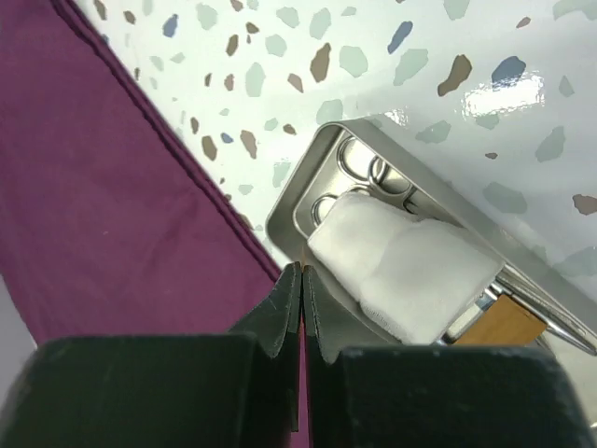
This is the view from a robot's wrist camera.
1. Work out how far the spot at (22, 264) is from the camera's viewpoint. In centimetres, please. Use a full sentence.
The spot at (22, 264) lies at roughly 57.3cm from the camera.
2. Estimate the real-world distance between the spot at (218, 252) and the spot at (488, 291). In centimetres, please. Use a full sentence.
Going straight from the spot at (218, 252) to the spot at (488, 291) covers 19.8cm.
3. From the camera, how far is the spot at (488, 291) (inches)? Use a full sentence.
The spot at (488, 291) appears at a camera distance of 7.4in.
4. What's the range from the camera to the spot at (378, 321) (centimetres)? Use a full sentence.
The estimated depth of the spot at (378, 321) from the camera is 21.8cm.
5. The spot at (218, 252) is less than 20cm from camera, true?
No.
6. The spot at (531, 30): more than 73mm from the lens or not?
Yes.
